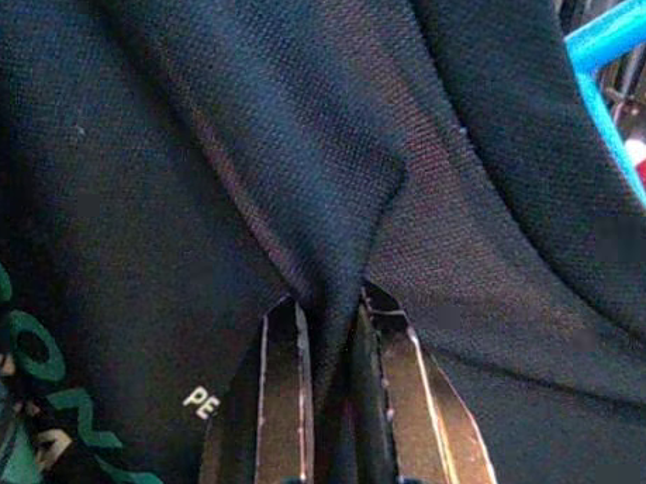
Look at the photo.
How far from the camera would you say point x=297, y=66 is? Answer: 0.087 metres
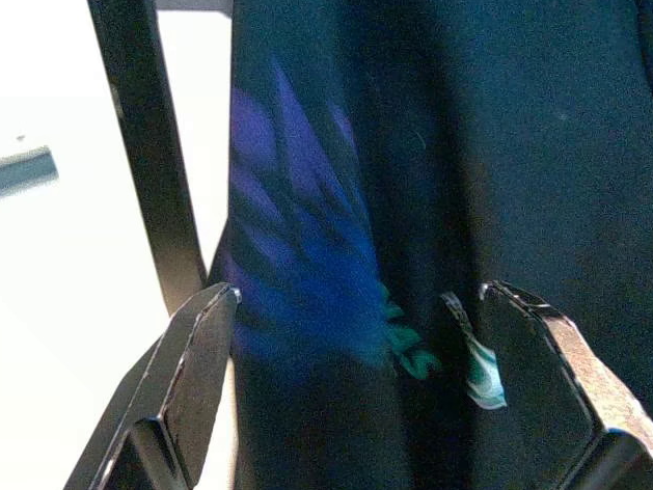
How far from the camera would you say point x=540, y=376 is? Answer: 0.082 metres
